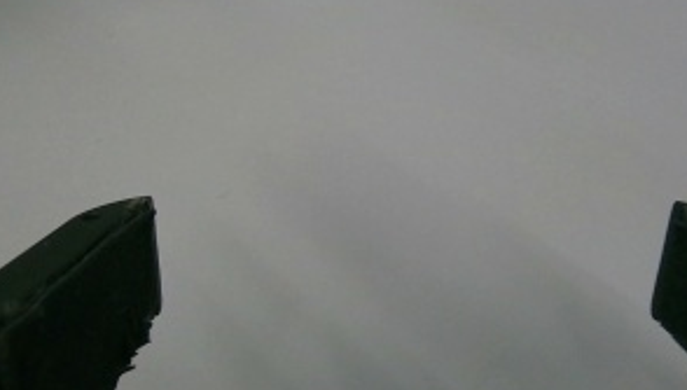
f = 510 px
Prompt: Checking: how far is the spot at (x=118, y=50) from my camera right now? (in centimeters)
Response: 24.2 cm

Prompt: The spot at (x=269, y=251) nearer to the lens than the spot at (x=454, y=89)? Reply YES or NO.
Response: YES

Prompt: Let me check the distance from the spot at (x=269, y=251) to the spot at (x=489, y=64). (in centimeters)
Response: 13.2 cm

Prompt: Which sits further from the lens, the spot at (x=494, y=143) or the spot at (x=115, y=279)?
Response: the spot at (x=494, y=143)

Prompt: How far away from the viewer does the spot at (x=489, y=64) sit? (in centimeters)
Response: 22.6 cm

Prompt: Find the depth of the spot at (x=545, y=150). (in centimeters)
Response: 19.1 cm

